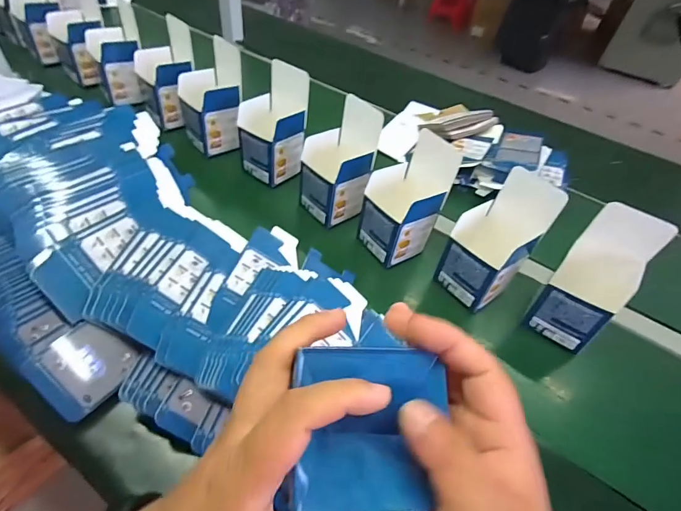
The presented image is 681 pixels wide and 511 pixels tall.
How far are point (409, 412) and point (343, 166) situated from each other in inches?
17.49

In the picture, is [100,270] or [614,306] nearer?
[100,270]

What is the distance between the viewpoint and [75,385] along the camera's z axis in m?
0.397

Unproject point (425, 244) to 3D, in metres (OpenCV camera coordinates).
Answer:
(0.133, -0.017, 0.613)

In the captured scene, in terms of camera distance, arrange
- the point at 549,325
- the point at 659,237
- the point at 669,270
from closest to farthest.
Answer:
the point at 659,237, the point at 549,325, the point at 669,270

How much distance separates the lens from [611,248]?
486 millimetres

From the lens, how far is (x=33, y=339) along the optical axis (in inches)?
16.12

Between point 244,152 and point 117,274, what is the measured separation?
339mm

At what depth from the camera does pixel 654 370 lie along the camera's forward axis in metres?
0.539

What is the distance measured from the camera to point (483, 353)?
0.663 ft

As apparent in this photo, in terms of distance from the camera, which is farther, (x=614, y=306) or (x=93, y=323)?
(x=614, y=306)

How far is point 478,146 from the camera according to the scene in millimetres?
797

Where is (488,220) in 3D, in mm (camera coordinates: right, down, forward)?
(213, -50, 561)

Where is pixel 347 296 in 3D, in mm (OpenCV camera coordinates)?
(9, 52, 480)

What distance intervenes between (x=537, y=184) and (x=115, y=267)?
1.686 feet

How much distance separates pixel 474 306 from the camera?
0.557 meters

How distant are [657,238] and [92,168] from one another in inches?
27.42

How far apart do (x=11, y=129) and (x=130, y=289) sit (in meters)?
0.355

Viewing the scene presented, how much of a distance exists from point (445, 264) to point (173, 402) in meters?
0.396

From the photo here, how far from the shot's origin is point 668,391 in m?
0.524

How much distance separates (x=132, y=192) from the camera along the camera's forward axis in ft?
1.611

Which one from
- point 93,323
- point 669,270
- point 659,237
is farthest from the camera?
point 669,270

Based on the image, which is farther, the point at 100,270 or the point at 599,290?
the point at 599,290
